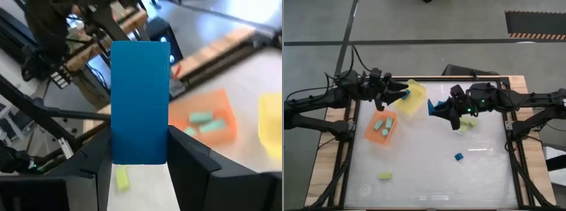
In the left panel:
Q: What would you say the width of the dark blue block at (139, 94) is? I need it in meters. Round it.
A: 0.03 meters or so.
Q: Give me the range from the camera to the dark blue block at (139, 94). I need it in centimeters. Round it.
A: 10 centimeters, roughly.
